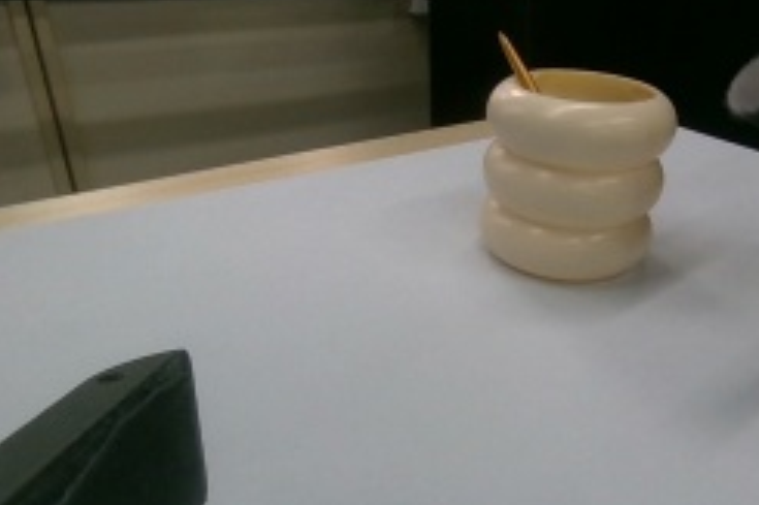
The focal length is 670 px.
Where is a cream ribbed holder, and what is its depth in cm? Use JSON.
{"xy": [580, 134], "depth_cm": 32.7}
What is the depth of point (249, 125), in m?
1.631
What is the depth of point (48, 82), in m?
1.327
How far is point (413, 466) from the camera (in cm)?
24.7
